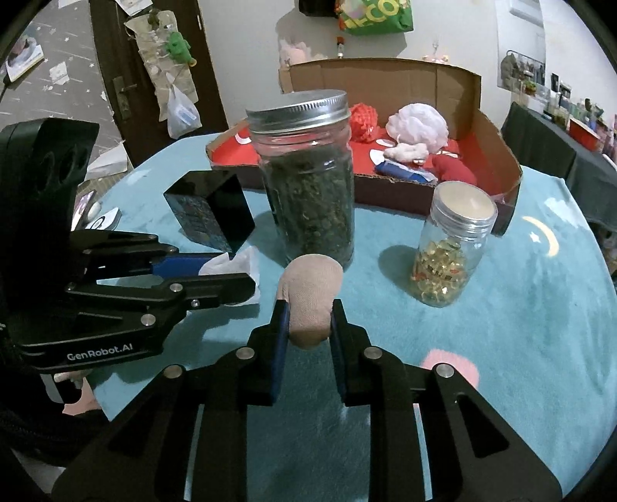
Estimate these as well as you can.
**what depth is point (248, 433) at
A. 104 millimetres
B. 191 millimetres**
A

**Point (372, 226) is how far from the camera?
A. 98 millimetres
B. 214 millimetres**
B

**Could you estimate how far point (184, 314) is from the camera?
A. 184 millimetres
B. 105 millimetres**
B

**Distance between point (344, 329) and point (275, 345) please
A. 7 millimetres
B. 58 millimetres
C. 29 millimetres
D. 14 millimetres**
C

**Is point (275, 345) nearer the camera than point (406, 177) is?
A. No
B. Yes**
B

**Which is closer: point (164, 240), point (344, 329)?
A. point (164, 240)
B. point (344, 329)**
B

